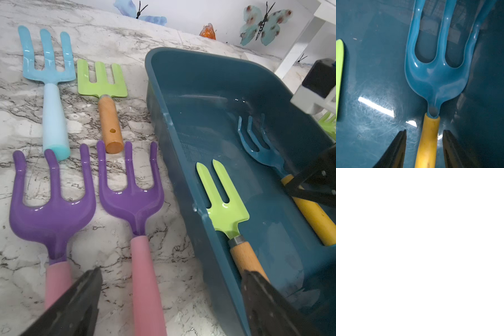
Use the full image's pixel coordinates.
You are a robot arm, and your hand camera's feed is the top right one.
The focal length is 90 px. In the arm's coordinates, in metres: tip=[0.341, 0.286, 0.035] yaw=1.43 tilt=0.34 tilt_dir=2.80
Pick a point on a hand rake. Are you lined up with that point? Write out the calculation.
Hand rake: pixel (436, 78)
Going straight down, the gripper lands at: (422, 137)
Error right in the image ≈ 0.015 m
Error up in the image ≈ 0.055 m
Image right, in the arm's axes = (cos(yaw), sin(yaw)) = (cos(1.43), sin(1.43)) = (0.140, 0.990)
Image up, in the arm's axes = (-sin(yaw), cos(yaw)) = (-0.990, 0.140)
Move = error right · image right + error up · image up = 0.015 · (0.140, 0.990) + 0.055 · (-0.990, 0.140) = (-0.052, 0.023) m
New position = tip + move = (0.341, 0.286) + (-0.052, 0.023) = (0.289, 0.309) m
Distance to move = √((-0.052)² + 0.023²) = 0.057 m
Lined up (within 0.02 m)? 0.057 ≥ 0.02, so no
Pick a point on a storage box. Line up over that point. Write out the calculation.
Storage box: pixel (373, 58)
Going straight down, the gripper lands at: (422, 137)
Error right in the image ≈ -0.050 m
Error up in the image ≈ 0.074 m
Image right, in the arm's axes = (cos(yaw), sin(yaw)) = (cos(1.43), sin(1.43)) = (0.140, 0.990)
Image up, in the arm's axes = (-sin(yaw), cos(yaw)) = (-0.990, 0.140)
Move = error right · image right + error up · image up = -0.050 · (0.140, 0.990) + 0.074 · (-0.990, 0.140) = (-0.080, -0.039) m
New position = tip + move = (0.341, 0.286) + (-0.080, -0.039) = (0.261, 0.247) m
Distance to move = √((-0.080)² + (-0.039)²) = 0.089 m
Already lined up (within 0.02 m)? 0.089 ≥ 0.02, so no
